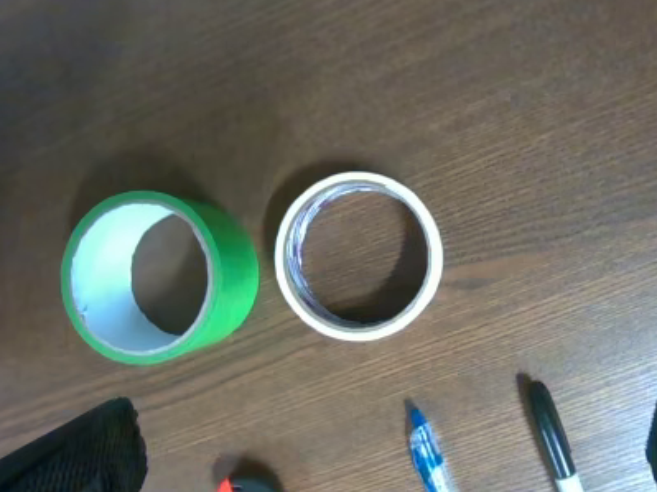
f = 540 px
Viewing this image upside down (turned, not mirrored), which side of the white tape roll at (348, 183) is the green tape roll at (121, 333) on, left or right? right
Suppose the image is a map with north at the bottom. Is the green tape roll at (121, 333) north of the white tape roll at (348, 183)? yes
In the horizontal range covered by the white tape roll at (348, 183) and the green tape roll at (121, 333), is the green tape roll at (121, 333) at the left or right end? left
